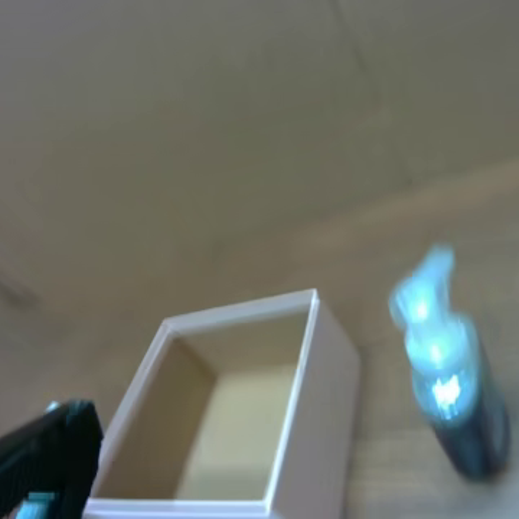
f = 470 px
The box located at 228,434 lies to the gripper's left.
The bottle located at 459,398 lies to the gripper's right.
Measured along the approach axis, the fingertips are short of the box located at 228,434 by 11.3 in.
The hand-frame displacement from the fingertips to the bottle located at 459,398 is 3.4 in right, 4.9 in down and 6.0 in forward.
